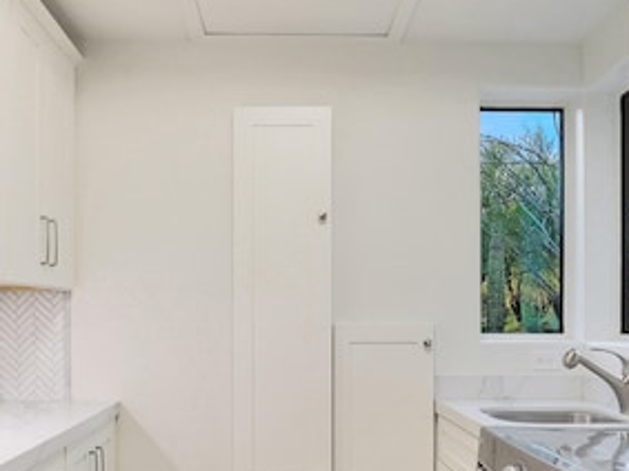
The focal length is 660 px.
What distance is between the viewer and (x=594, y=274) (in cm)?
285

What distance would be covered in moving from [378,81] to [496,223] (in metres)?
0.81

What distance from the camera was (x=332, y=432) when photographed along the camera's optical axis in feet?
8.51

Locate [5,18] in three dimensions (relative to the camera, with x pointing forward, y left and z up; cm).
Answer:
(208, 94, 64)

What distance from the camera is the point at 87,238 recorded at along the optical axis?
8.95 ft

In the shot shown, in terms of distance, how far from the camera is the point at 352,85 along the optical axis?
9.37 feet

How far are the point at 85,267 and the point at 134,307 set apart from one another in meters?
0.26

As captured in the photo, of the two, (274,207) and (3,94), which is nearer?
(3,94)

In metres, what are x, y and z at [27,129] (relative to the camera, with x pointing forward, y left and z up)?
(2.24, 0.95, 0.34)

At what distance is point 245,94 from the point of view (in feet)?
9.28

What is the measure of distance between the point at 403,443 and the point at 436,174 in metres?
1.12

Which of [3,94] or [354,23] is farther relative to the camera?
[354,23]

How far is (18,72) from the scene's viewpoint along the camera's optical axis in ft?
7.15

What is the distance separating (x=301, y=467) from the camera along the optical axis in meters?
2.58

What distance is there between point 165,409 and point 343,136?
1.35 metres

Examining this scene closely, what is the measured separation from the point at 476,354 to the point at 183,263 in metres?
1.28

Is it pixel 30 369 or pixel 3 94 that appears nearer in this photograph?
pixel 3 94

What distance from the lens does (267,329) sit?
2633 millimetres

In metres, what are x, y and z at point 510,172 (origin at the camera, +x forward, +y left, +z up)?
(3.05, -0.88, 0.27)

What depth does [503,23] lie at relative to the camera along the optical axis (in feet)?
8.93

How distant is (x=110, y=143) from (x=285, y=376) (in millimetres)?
1200
